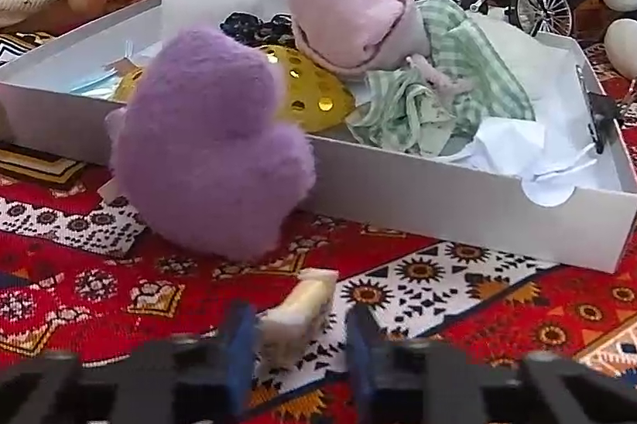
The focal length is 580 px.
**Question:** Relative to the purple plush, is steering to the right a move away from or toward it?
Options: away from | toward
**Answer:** away from

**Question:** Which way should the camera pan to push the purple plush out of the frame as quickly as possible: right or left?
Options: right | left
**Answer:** right

